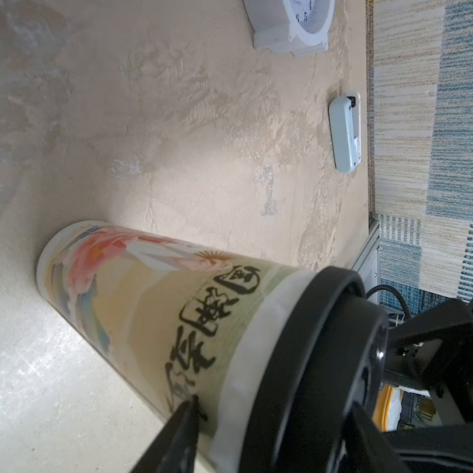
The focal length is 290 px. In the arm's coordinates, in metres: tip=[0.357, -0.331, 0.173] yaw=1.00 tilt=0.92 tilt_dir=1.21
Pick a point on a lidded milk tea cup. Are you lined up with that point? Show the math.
Lidded milk tea cup: at (147, 315)
Where the gripper would land, going straight down: (79, 288)
Gap right in the picture ≈ -0.011 m (measured parallel to the ground, though from here the point appears right of the landing spot)
Gap up in the picture ≈ 0.023 m (measured parallel to the ground, though from here the point appears below the landing spot)
Picture right, in the arm's axes = (cos(yaw), sin(yaw)) = (cos(1.00), sin(1.00)) = (0.540, 0.841)
Picture up, in the arm's axes = (-sin(yaw), cos(yaw)) = (-0.841, 0.540)
Move = gap right × picture right + gap up × picture up = -0.011 × (0.540, 0.841) + 0.023 × (-0.841, 0.540) = (-0.025, 0.003) m
Target = tip + move = (0.357, -0.331) + (-0.025, 0.003) = (0.332, -0.328) m
Distance to move = √((-0.025)² + 0.003²) = 0.025 m
Lined up (within 0.02 m)? 0.025 ≥ 0.02, so no
